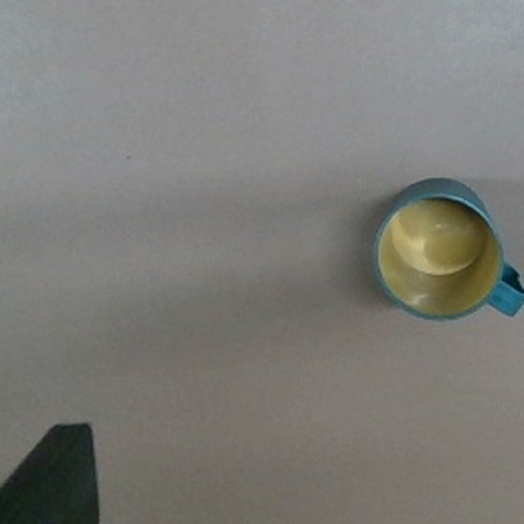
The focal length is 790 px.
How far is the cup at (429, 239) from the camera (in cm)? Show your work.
Actual size ≈ 9.6 cm
Endpoints: (406, 189), (465, 313)
Size in pixels = √((465 − 406)² + (313 − 189)²) = 137 px
Depth = focal length × actual size ÷ size in pixels = 790 × 9.6 ÷ 137 = 55.4 cm
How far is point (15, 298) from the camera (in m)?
0.627
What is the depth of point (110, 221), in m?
0.615
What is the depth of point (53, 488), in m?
0.130
